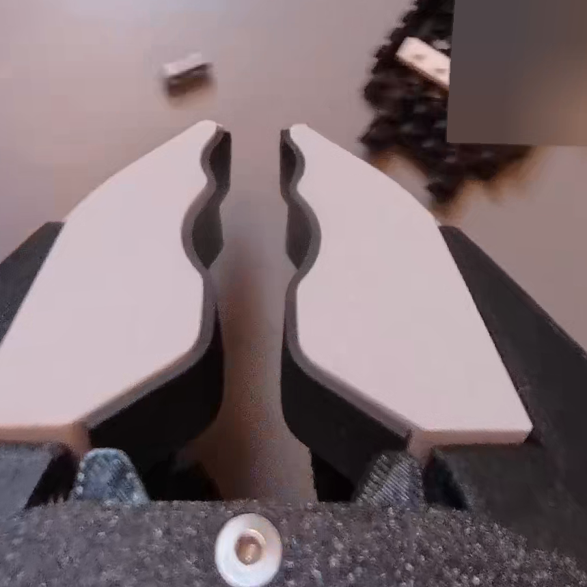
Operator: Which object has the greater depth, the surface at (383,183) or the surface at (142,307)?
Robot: The surface at (383,183)
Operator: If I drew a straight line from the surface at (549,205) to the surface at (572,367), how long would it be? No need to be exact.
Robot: 11 centimeters
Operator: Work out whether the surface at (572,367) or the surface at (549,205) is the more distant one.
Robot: The surface at (549,205)
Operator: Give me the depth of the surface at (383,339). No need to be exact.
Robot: 8 centimeters
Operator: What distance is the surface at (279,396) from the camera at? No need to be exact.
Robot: 16 centimeters
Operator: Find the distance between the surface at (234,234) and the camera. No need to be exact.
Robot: 16 centimeters
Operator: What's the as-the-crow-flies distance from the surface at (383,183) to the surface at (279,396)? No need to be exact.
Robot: 8 centimeters
